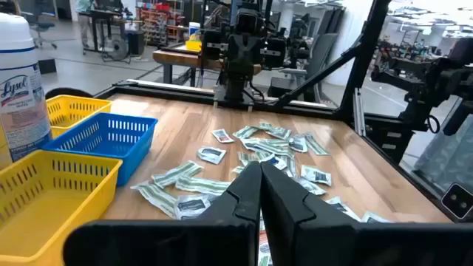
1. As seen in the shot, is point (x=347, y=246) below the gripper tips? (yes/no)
Yes.
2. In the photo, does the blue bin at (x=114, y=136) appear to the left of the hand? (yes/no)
Yes.
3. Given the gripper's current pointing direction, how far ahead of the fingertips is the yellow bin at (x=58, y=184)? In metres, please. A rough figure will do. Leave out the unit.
0.18
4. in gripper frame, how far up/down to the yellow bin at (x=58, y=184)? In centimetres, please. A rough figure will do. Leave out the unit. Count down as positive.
+12
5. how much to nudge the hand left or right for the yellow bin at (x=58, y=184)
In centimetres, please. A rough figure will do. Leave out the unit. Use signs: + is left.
+25
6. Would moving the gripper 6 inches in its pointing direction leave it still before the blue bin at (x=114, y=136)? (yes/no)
Yes.
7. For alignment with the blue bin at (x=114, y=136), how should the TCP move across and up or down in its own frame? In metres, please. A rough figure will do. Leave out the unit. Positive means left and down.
+0.25, +0.10
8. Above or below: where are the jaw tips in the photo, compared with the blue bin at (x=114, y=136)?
Below.
